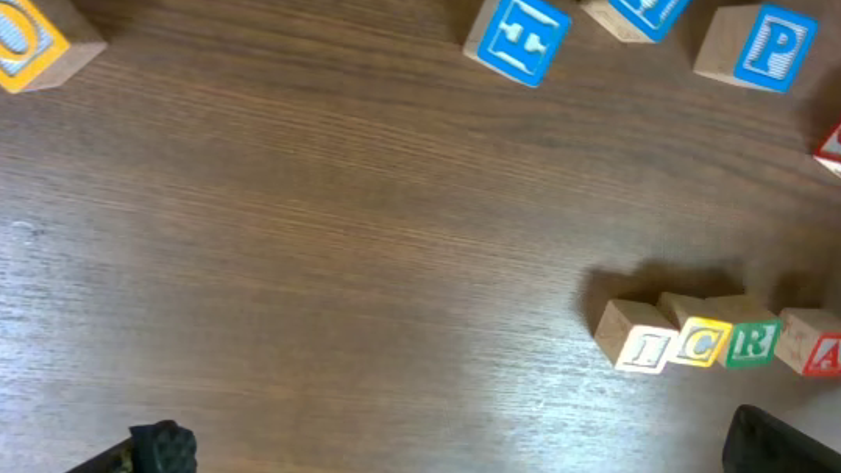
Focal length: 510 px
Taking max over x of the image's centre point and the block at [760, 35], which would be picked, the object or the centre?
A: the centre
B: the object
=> B
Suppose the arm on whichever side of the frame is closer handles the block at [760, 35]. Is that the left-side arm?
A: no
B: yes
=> A
